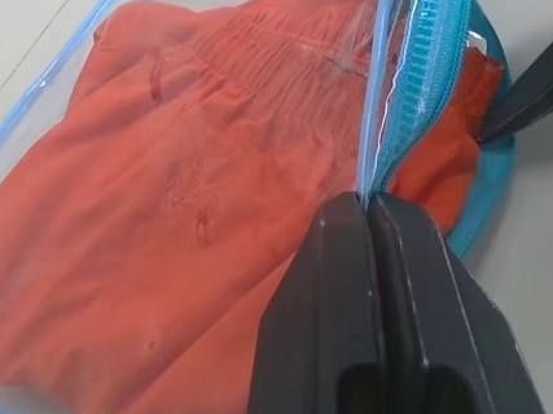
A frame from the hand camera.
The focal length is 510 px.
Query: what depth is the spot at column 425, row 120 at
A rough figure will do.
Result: around 97 millimetres
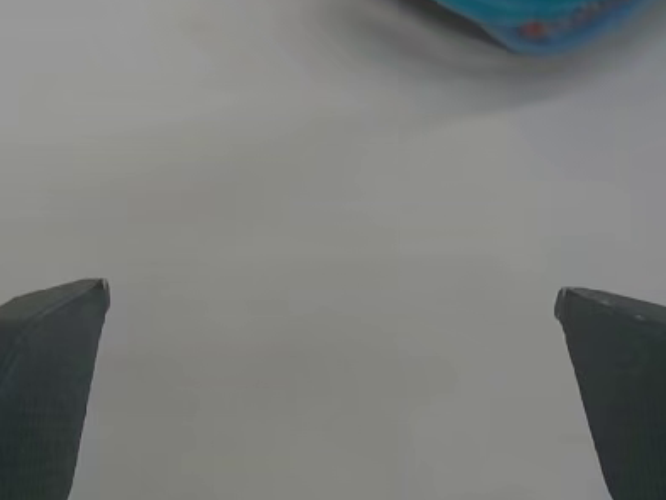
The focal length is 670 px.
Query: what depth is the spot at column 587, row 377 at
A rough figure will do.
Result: around 93 millimetres
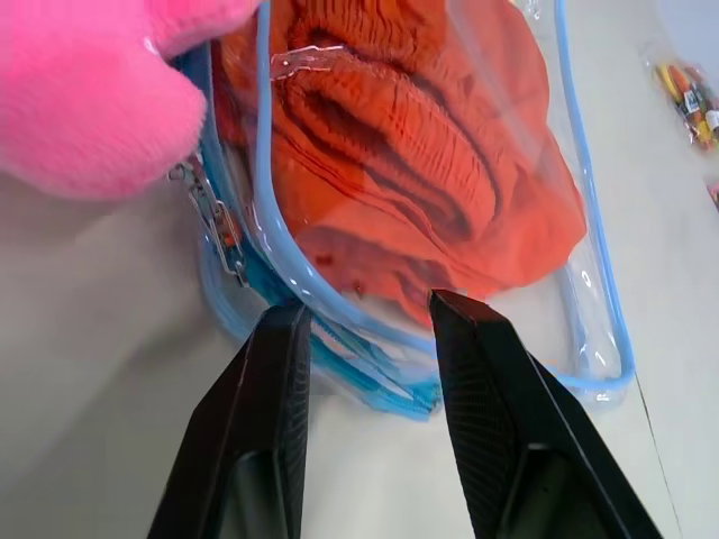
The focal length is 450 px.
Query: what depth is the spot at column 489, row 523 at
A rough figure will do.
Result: around 68 millimetres
